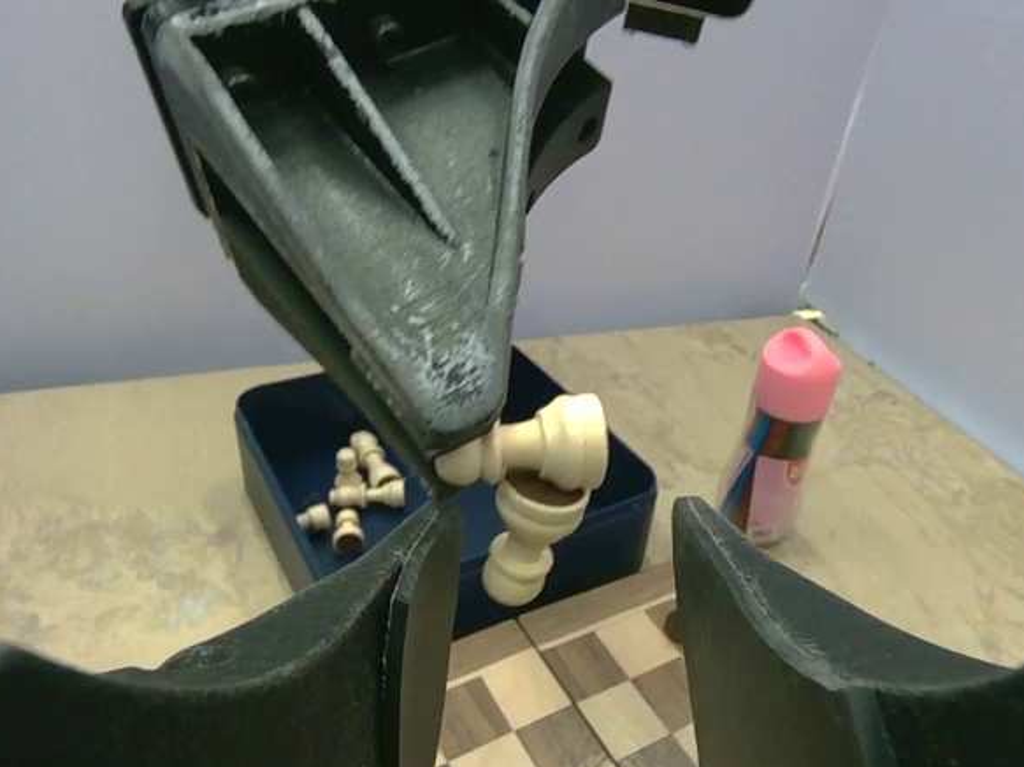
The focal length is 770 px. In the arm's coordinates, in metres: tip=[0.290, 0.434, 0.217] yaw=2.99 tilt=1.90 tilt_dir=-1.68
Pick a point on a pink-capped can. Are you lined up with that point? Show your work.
Pink-capped can: at (777, 439)
Where the gripper would land, going straight down: below the image
Gap right in the image ≈ 0.125 m
Gap up in the image ≈ 0.232 m
Image right, in the arm's axes = (cos(yaw), sin(yaw)) = (cos(2.99), sin(2.99)) = (-0.989, 0.151)
Image up, in the arm's axes = (-sin(yaw), cos(yaw)) = (-0.151, -0.989)
Move = gap right × image right + gap up × image up = 0.125 × (-0.989, 0.151) + 0.232 × (-0.151, -0.989) = (-0.159, -0.211) m
Target = tip + move = (0.290, 0.434) + (-0.159, -0.211) = (0.131, 0.223) m
Distance to move = √((-0.159)² + (-0.211)²) = 0.264 m
Lined up (within 0.02 m)? 0.264 ≥ 0.02, so no
